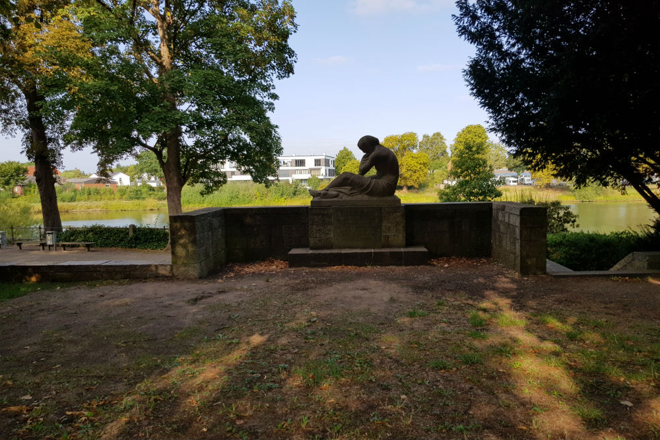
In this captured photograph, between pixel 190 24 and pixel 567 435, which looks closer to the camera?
pixel 567 435

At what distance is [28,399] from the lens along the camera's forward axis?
274 cm

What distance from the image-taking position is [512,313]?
432 centimetres

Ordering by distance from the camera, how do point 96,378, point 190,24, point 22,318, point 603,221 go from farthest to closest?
point 603,221, point 190,24, point 22,318, point 96,378

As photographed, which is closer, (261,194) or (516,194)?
(516,194)

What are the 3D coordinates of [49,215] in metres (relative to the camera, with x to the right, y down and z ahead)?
(-11.71, -0.19, 16.83)

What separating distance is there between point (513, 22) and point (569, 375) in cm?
790

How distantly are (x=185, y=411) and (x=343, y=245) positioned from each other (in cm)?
526

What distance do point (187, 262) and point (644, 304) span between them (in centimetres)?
625

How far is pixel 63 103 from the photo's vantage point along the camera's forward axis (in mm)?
11914

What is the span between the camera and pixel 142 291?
5.76 meters

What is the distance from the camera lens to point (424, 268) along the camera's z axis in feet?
22.8

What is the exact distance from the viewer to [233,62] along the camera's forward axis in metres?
14.2

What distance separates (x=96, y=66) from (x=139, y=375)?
40.4 feet

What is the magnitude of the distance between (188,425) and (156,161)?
37.2 metres

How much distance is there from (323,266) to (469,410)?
4891 mm

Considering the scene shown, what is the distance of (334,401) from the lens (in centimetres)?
261

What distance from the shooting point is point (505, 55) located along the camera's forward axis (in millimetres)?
8844

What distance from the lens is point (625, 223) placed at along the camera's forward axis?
15.7 m

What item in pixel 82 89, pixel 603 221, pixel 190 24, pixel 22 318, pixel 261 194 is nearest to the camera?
pixel 22 318

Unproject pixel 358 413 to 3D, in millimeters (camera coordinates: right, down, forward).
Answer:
(176, 1188, 2471)

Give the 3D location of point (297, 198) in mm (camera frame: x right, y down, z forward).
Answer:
(-2179, -1453, 26906)
